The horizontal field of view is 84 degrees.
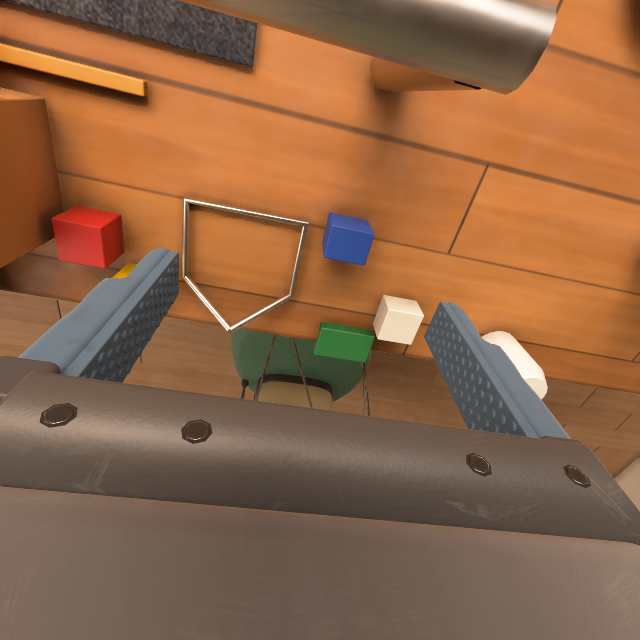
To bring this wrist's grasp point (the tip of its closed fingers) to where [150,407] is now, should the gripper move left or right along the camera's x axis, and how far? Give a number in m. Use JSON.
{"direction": "left", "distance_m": 0.025}

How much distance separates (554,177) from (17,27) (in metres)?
0.568

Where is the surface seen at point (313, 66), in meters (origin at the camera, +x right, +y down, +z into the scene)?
(-0.006, -0.249, 0.345)

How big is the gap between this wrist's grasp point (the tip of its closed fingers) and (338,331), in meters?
0.347

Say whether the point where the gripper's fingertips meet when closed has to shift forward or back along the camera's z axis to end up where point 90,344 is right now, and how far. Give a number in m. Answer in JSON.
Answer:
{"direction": "back", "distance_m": 0.066}

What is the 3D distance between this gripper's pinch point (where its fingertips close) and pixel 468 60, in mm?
123

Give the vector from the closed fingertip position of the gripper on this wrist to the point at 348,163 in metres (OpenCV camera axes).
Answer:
(0.036, -0.166, 0.242)

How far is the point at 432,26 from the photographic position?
5.64 inches

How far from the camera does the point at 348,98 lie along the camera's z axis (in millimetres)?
361

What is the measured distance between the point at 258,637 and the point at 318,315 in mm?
467

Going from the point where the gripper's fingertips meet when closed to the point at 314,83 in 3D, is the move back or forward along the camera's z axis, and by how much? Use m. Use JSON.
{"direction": "forward", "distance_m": 0.201}

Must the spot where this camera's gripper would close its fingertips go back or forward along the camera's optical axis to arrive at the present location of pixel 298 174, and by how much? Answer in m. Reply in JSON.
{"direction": "forward", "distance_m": 0.247}

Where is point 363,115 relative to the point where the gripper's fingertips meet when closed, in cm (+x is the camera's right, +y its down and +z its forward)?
(4.9, -20.5, 21.7)

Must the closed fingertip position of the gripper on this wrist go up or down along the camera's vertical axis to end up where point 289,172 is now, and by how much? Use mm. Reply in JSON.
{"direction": "up", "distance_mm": 157}

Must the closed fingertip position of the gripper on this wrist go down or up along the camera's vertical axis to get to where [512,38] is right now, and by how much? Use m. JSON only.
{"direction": "up", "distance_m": 0.107}

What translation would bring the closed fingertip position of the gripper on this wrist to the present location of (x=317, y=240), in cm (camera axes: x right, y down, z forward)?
(0.0, -9.0, 29.0)

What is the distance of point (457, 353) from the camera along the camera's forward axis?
0.134m

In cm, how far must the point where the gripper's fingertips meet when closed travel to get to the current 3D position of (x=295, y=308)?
34.4

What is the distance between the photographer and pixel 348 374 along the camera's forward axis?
1303mm

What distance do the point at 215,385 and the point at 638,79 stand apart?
5.188ft
